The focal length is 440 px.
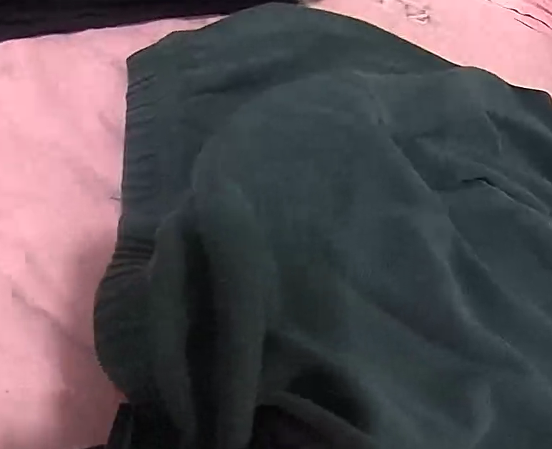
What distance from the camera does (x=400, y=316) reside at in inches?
5.67

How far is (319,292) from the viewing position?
133mm

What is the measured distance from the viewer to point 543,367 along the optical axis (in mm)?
150

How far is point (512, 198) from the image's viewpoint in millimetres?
193

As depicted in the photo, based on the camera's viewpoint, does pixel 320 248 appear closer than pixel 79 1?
Yes

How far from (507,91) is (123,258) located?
0.856 ft

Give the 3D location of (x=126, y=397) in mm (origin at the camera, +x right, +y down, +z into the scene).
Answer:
(-43, 50, 115)

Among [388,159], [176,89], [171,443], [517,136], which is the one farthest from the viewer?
[517,136]

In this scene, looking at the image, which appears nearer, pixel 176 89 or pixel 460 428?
pixel 460 428

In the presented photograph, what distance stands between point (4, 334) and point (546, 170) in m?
0.286

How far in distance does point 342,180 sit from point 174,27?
0.476 ft

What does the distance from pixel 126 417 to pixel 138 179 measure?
88mm

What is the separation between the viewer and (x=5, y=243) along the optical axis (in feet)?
0.436

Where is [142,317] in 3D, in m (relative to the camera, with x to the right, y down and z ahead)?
(-0.036, 0.025, 0.114)

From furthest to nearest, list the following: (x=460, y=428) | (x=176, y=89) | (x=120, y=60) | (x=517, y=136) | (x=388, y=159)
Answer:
(x=517, y=136)
(x=120, y=60)
(x=176, y=89)
(x=388, y=159)
(x=460, y=428)

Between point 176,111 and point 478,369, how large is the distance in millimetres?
152

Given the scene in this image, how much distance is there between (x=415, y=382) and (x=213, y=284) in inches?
3.04

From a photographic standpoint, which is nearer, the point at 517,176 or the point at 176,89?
the point at 176,89

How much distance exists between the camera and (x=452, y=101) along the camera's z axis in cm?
21.0

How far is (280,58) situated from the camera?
7.74 inches

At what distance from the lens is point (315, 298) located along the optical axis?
0.433 ft

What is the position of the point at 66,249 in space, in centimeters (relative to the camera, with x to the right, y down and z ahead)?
(-7.1, 0.7, 13.8)

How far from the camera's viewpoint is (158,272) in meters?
0.109
